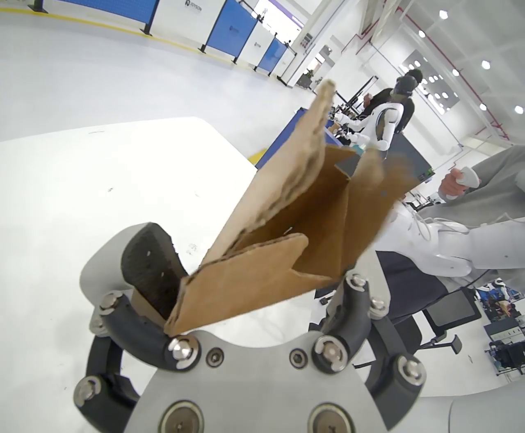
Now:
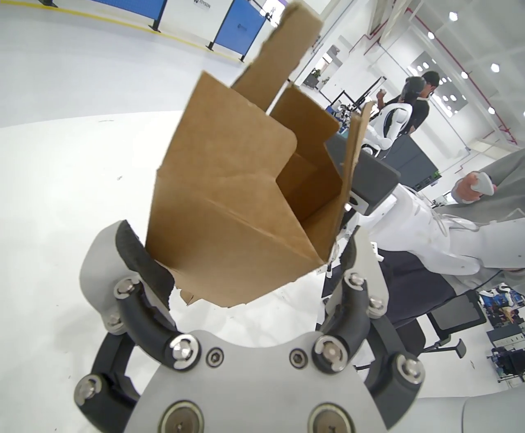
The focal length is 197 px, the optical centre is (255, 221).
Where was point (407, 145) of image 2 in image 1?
[400, 143]
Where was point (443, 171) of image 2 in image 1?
[436, 168]
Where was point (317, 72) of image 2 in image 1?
[310, 72]
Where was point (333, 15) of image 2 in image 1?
[325, 16]
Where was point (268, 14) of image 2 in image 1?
[260, 15]
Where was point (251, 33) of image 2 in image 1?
[243, 34]
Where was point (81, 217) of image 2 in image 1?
[74, 230]
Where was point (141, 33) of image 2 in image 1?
[133, 37]
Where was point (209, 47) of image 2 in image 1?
[201, 50]
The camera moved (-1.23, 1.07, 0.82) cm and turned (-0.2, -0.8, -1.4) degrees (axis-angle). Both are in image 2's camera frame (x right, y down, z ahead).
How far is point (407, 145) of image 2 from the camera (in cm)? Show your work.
Same point in image 1: (400, 143)
Lens distortion: too large to triangulate
Estimated depth ≈ 412.5 cm
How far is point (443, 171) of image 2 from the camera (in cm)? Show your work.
Same point in image 1: (436, 168)
Lens distortion: too large to triangulate
Estimated depth ≈ 521.2 cm
